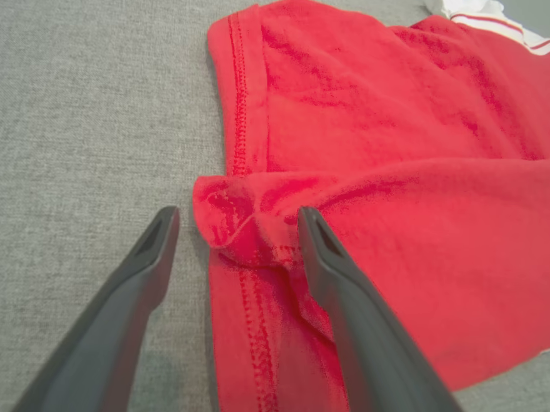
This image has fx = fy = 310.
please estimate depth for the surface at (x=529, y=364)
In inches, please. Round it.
6

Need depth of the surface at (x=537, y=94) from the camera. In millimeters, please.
256

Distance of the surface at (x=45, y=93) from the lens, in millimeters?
122

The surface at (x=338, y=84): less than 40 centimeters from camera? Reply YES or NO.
YES

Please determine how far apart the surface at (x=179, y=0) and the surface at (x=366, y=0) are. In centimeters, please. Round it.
16

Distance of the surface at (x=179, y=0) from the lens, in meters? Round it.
0.18

